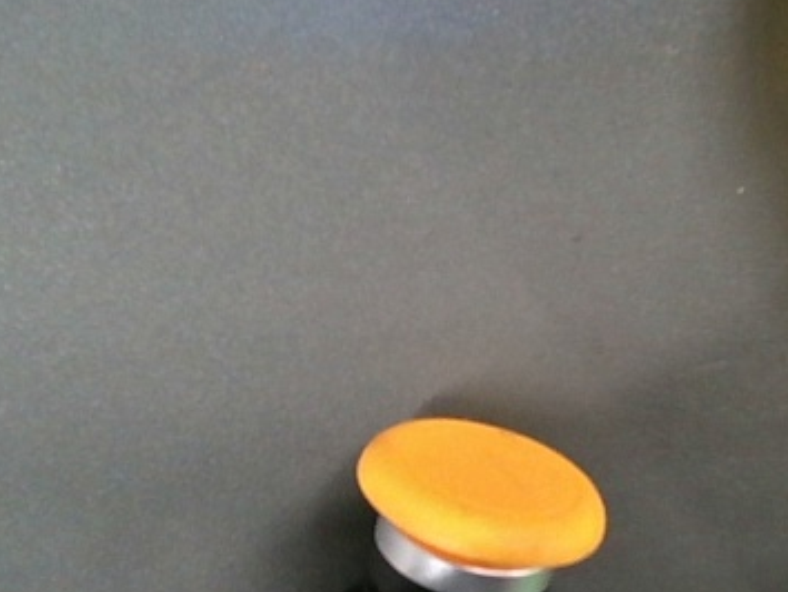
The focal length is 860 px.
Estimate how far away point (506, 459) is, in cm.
13.1
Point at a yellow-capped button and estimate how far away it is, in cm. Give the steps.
Pixel: (486, 497)
Edges: (359, 471), (604, 520)
Size in the image = √((604 - 359)² + (520 - 471)²) = 250 px
Real size ≈ 3.6 cm
Depth = focal length × real size / size in the image = 860 × 3.6 / 250 = 12.4 cm
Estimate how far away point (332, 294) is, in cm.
14.1
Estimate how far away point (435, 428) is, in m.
0.135
